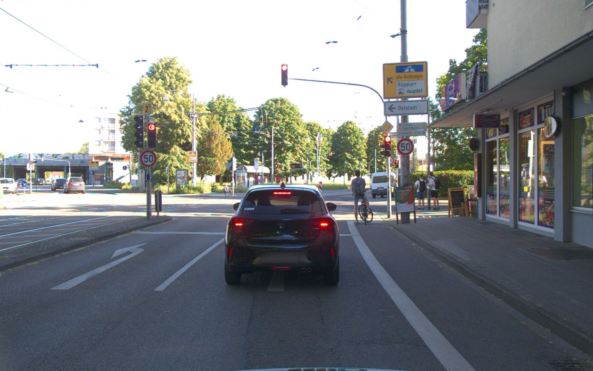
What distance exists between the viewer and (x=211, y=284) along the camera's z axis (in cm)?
725

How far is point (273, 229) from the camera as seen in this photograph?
273 inches

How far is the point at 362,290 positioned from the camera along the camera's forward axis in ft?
23.3

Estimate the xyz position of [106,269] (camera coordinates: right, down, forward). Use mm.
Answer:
(-3302, 1412, 8466)

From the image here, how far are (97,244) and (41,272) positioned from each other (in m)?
3.42

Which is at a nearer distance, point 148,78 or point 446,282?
point 446,282

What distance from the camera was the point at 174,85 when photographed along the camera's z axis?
57688 millimetres

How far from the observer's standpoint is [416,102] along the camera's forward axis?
17.4 m

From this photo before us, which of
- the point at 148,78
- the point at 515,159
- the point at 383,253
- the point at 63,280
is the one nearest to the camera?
the point at 63,280

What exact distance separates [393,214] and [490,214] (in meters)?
6.65

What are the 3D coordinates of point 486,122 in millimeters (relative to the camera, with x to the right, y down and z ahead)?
(5132, -1575, 13834)

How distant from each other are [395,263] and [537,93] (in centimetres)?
547

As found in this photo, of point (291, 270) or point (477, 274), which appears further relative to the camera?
point (477, 274)

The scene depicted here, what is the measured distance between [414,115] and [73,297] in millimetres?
15705

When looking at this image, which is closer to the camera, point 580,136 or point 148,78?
point 580,136

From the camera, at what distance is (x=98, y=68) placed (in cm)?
1820

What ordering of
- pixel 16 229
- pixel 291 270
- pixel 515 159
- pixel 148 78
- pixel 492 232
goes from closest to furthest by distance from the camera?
pixel 291 270 → pixel 492 232 → pixel 515 159 → pixel 16 229 → pixel 148 78

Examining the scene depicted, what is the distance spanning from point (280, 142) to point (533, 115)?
6340 cm

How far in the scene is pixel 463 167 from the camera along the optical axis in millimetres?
41678

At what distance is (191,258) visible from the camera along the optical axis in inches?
377

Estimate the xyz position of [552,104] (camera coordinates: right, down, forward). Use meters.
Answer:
(5.84, -1.73, 11.61)

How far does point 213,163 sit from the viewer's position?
207 feet

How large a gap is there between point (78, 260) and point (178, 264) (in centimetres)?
200
